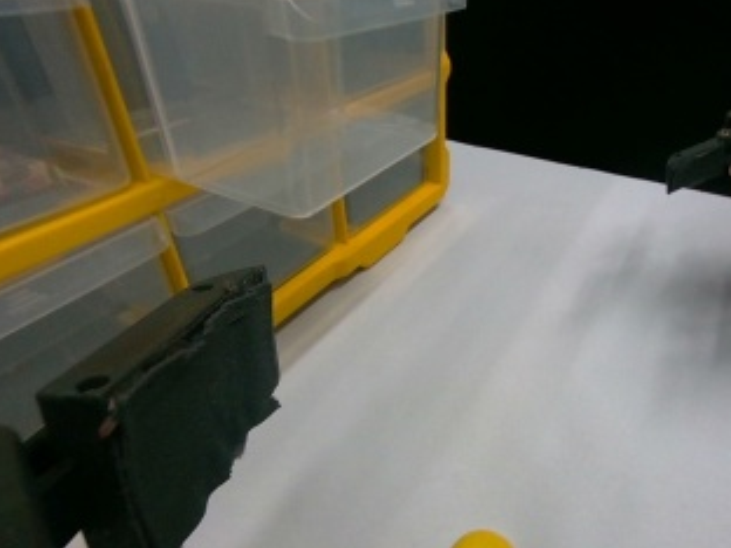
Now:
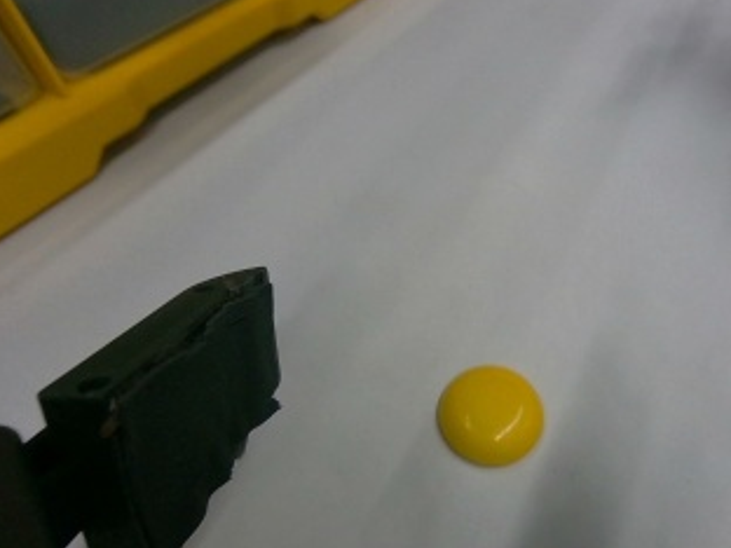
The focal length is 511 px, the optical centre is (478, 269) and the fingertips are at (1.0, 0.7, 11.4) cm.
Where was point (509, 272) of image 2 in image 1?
[495, 459]
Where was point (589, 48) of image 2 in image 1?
[556, 276]
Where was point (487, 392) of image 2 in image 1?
out of view
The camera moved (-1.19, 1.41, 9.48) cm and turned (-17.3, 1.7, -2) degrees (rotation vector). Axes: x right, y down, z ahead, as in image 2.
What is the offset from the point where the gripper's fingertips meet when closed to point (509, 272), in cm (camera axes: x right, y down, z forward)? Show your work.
In image 1: (495, 459)
Lens distortion: small
Without the rotation = (495, 459) rotated by (17.3, -1.7, 2) degrees = (476, 297)
Disparity in x = 476 - 509 = -33 px
Pixels from centre = 476 - 478 = -2 px
Depth = (focal length · move right - pixels from centre · move ahead) / disparity = (511 · (-1.19) - (-2) · 9.48) / (-33) = (-608.09 - (-18.96)) / (-33) = -589.13 / (-33) = 17.9 cm
Right of the camera = (x - centre x) · depth / focal length = (509 - 478) · 17.9 / 511 = 1.1 cm
Down from the camera = (y - centre y) · depth / focal length = (272 - 269) · 17.9 / 511 = 0.1 cm
From the fingertips = (right, down, depth) - fingertips = (1.1, 0.1, 17.9) - (1.0, 0.7, 11.4) = (0.1, -0.6, 6.5) cm
Between the fingers? no
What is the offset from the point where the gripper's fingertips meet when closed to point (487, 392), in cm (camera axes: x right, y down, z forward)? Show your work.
In image 1: out of view, so can't triangulate
Depth ≈ 14.3 cm
Right of the camera = (x - centre x) · depth / focal length = (487 - 478) · 14.3 / 511 = 0.3 cm
Down from the camera = (y - centre y) · depth / focal length = (392 - 269) · 14.3 / 511 = 3.4 cm
From the fingertips = (right, down, depth) - fingertips = (0.3, 3.4, 14.3) - (1.0, 0.7, 11.4) = (-0.7, 2.7, 2.9) cm
Between the fingers? no
